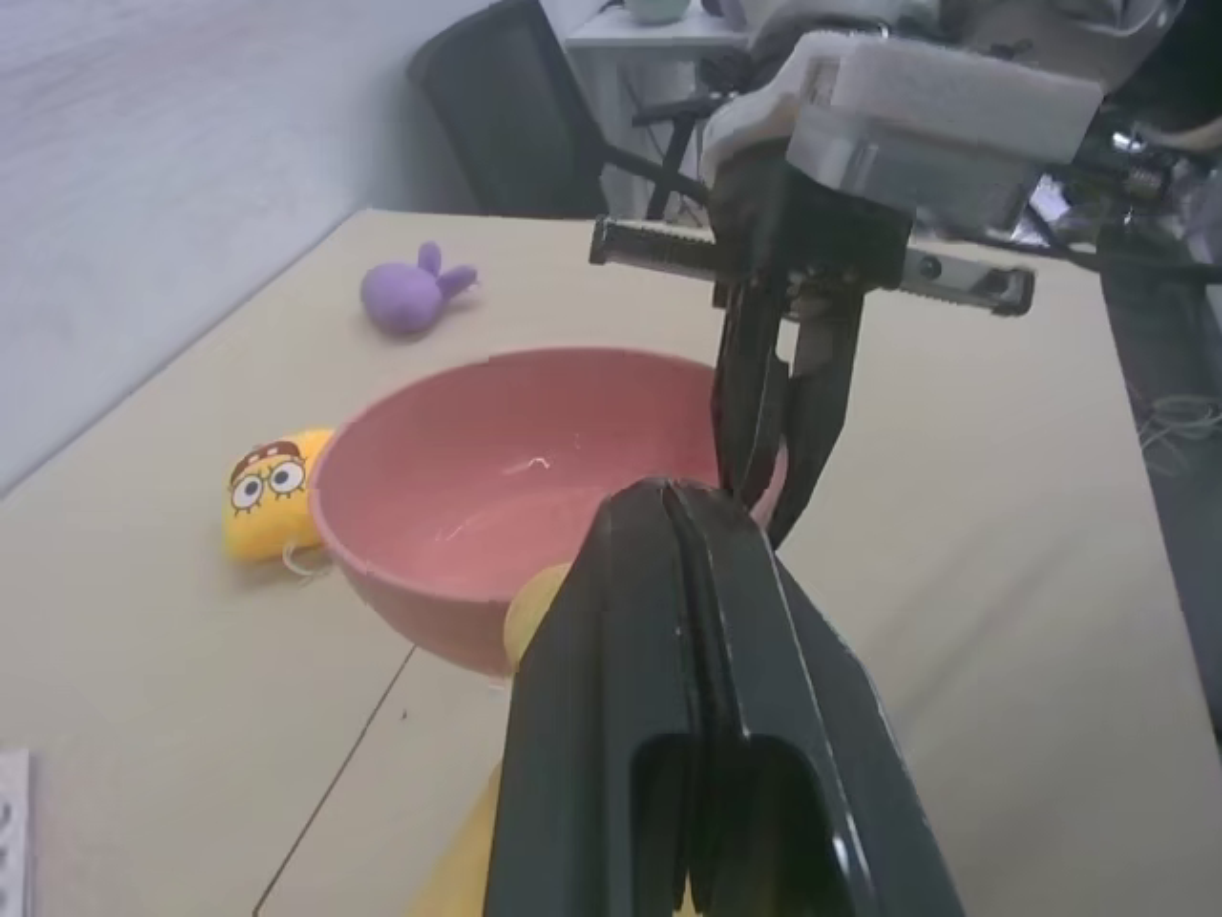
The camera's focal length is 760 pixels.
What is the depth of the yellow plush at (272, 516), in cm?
45.5
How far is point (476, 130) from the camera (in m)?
1.06
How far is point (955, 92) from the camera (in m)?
0.12
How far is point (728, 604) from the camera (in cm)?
6.5
